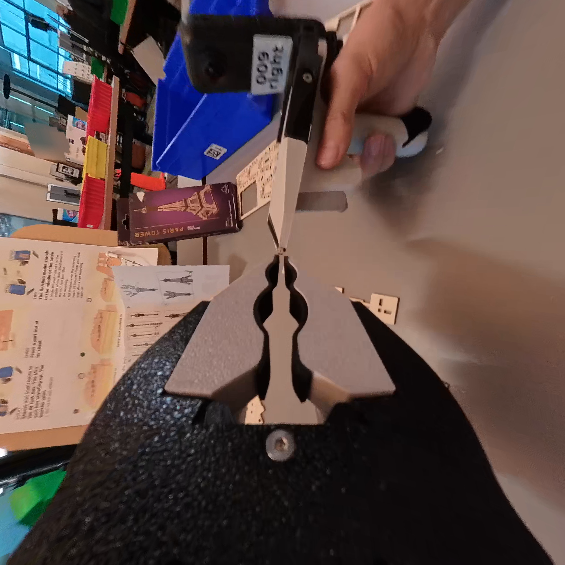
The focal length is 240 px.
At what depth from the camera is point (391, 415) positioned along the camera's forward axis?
0.059 metres

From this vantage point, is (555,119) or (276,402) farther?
(276,402)

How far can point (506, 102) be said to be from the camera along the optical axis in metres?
0.172

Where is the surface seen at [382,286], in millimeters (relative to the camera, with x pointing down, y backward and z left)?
(4, -229, -97)

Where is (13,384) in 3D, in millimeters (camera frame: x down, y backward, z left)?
(151, -353, 400)

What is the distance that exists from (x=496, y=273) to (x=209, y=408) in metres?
0.207

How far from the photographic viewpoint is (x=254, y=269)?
0.389 ft

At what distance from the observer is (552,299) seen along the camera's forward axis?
5.88 inches

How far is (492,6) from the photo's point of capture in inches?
7.16

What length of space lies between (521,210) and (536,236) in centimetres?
2.0

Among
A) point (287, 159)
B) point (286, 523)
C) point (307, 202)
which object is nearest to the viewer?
point (286, 523)

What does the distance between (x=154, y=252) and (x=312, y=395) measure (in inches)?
16.43

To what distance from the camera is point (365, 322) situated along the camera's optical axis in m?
0.087

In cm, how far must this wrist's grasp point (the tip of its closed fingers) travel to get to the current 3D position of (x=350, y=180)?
7.2

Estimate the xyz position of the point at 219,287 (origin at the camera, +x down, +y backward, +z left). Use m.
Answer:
(0.008, -0.403, 0.108)

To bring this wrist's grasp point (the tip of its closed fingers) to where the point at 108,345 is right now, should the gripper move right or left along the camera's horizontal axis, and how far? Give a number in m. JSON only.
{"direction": "left", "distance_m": 0.287}

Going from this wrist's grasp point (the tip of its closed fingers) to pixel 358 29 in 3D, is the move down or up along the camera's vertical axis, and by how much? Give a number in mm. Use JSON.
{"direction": "up", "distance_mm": 145}

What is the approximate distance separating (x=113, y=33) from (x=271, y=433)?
402.6 centimetres

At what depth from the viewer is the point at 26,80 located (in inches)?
179.77

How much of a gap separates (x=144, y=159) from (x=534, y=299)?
4.705 metres

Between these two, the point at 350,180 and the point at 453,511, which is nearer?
the point at 453,511

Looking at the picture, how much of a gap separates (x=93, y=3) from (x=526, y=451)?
410.0 centimetres

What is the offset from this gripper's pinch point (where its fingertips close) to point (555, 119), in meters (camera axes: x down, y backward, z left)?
(-0.091, -0.001, -0.177)

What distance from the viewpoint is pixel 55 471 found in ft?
4.307

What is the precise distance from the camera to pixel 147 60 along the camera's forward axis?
2.479 m

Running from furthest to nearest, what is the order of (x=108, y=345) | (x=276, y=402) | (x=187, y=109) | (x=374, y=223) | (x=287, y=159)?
1. (x=187, y=109)
2. (x=108, y=345)
3. (x=276, y=402)
4. (x=374, y=223)
5. (x=287, y=159)

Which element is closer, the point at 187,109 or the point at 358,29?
the point at 358,29
